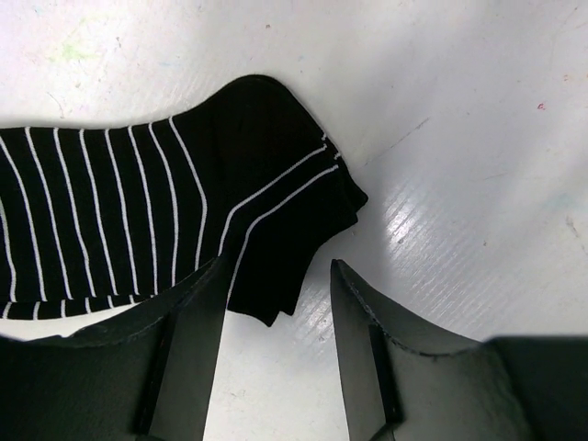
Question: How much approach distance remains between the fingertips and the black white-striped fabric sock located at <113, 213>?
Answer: 1in.

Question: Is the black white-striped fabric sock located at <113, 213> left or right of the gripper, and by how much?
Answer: 3in left.

